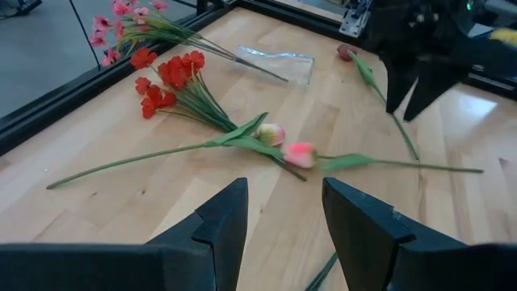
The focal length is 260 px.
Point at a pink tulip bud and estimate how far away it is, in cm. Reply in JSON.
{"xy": [270, 133], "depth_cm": 36.1}
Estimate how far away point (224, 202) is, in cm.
8.1
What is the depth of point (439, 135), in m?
0.467
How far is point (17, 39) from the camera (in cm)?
196.5
